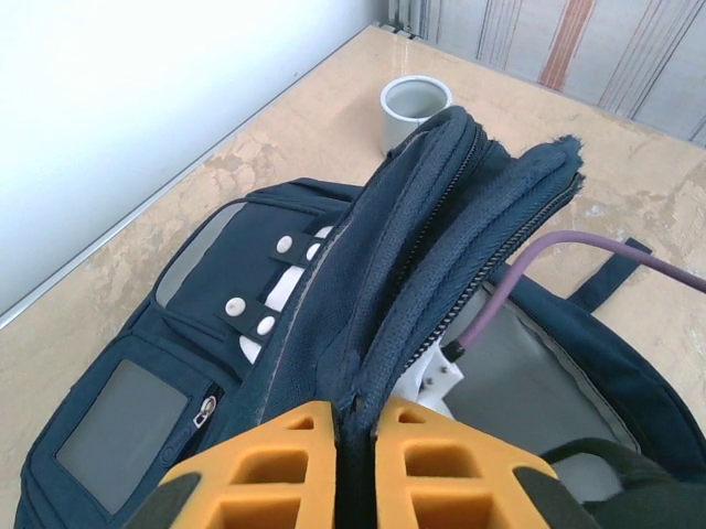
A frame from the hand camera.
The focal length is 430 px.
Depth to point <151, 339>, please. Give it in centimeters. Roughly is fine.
33 centimeters

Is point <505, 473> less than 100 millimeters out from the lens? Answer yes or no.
yes

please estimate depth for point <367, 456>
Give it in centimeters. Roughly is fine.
7 centimeters

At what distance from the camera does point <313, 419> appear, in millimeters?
80 millimeters

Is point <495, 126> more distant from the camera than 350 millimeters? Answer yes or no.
yes

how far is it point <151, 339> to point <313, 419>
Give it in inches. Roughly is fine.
12 inches

